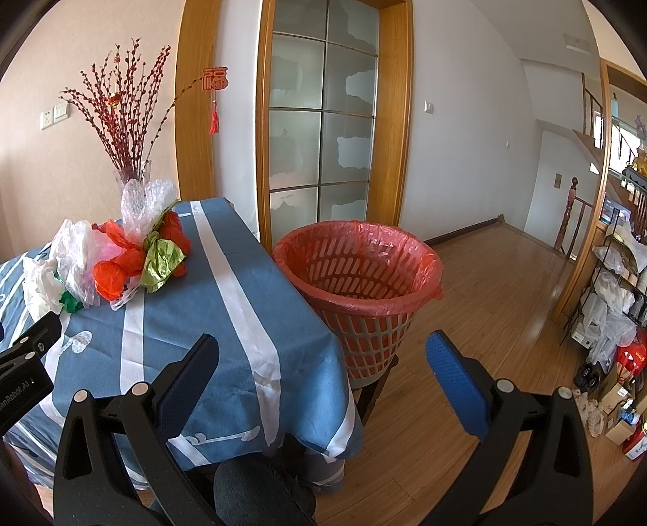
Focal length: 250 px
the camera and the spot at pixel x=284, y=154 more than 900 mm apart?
yes
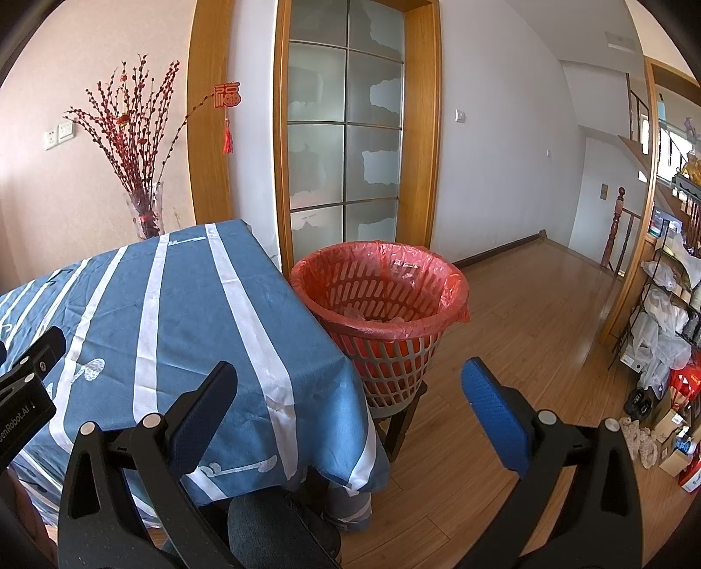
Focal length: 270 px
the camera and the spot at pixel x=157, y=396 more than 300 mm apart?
no
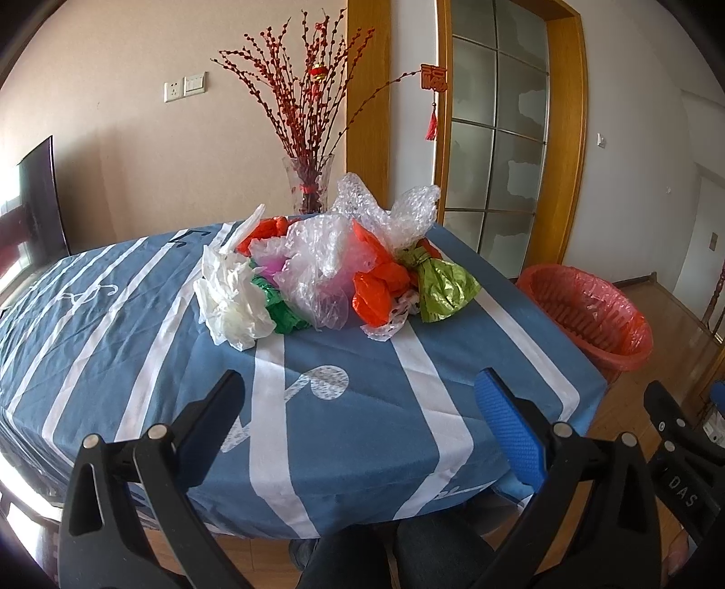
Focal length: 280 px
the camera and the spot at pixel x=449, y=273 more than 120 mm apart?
yes
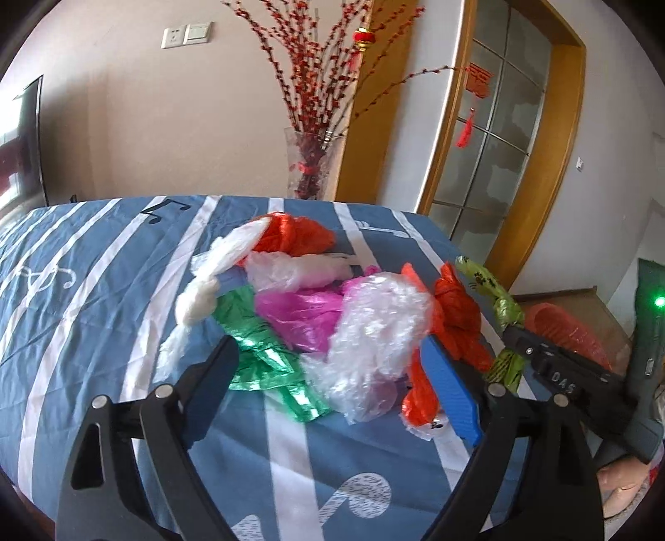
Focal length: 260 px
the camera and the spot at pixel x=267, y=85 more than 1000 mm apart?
no
